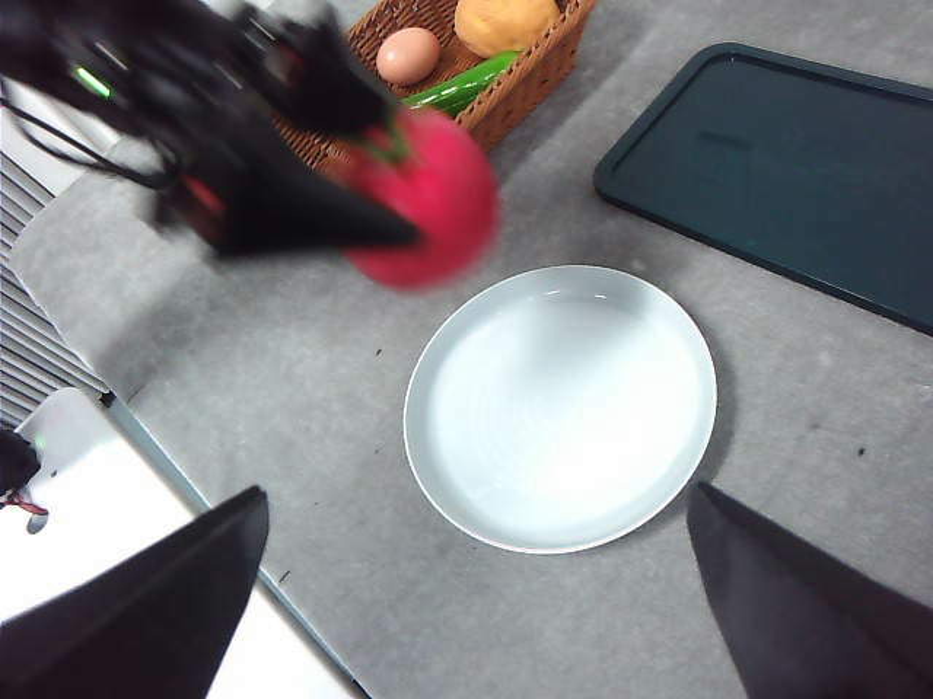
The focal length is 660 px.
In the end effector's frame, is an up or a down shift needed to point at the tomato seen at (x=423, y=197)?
up
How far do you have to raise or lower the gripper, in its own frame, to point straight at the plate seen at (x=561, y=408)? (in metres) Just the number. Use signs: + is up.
-0.105
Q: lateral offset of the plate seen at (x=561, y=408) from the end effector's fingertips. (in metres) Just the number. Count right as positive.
+0.050
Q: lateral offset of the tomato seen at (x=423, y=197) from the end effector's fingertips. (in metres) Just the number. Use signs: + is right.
-0.022
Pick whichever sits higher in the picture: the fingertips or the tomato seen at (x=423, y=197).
the tomato seen at (x=423, y=197)
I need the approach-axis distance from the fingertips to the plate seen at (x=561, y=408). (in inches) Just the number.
9.9
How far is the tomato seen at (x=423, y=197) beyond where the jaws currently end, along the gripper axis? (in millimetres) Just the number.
158
